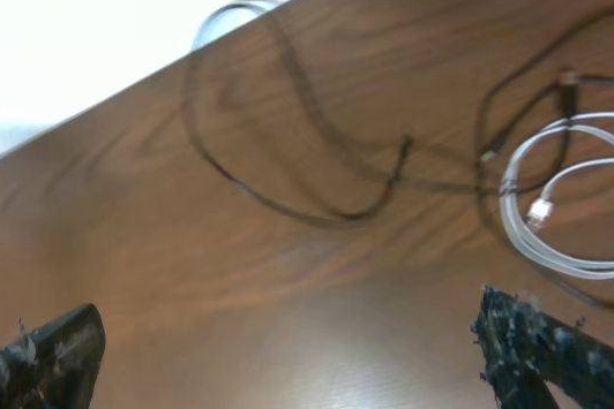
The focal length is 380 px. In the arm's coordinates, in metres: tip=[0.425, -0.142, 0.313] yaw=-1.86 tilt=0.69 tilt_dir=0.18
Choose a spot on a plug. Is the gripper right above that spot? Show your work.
Plug: pixel (540, 209)
Spot straight below the gripper: (388, 284)
Gap right in the image ~ 0.142 m
Gap up in the image ~ 0.072 m
Image right, in the arm's axes = (cos(yaw), sin(yaw)) = (cos(-1.86), sin(-1.86)) = (-0.285, -0.958)
Image up, in the arm's axes = (-sin(yaw), cos(yaw)) = (0.958, -0.285)
Move = gap right * image right + gap up * image up = 0.142 * (-0.285, -0.958) + 0.072 * (0.958, -0.285) = (0.029, -0.157) m
Target = tip + move = (0.425, -0.142) + (0.029, -0.157) = (0.454, -0.299) m
Length of the move = sqrt(0.029**2 + (-0.157)**2) = 0.160 m
Lined up (within 0.02 m)? 0.160 >= 0.02, so no
